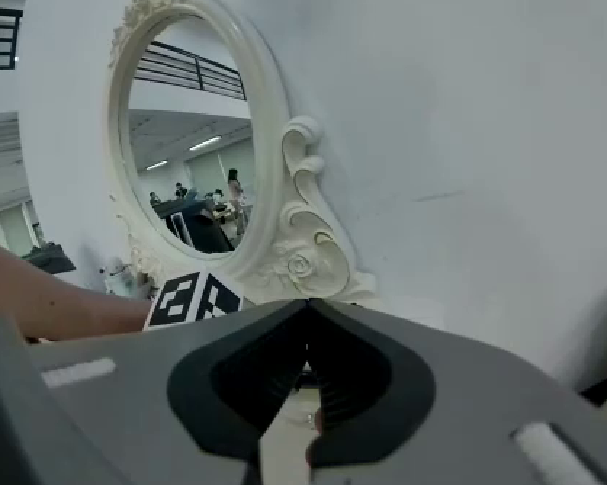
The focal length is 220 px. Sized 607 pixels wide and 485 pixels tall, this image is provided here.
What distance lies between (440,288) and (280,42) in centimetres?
51.6

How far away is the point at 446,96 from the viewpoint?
0.236 m

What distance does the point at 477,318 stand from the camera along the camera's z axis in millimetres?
384

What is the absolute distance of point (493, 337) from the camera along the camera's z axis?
1.294 ft

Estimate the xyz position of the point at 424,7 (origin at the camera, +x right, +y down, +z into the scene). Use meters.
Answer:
(0.179, -0.330, 0.178)

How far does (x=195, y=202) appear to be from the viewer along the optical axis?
1306 mm

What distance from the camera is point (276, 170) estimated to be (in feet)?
1.085

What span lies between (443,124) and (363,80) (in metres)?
0.137

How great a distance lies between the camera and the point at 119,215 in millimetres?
545

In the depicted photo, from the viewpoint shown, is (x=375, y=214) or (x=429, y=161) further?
(x=375, y=214)

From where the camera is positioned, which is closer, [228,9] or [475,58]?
[475,58]

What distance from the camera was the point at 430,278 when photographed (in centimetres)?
37.7

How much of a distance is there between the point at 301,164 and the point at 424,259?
0.271 meters

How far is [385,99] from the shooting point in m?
0.263

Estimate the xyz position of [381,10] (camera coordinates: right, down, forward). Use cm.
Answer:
(11.5, -33.1, 19.8)

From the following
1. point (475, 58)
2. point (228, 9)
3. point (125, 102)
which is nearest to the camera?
point (475, 58)

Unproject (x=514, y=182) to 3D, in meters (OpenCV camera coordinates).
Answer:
(0.342, -0.080, 0.260)

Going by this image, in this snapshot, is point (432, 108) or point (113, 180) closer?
point (432, 108)

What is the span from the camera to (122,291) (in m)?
0.634

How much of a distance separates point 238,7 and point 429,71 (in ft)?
1.100

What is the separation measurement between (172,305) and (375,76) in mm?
380

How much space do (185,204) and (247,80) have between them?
1184 millimetres

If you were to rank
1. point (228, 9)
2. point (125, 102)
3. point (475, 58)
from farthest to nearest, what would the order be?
point (125, 102) → point (228, 9) → point (475, 58)
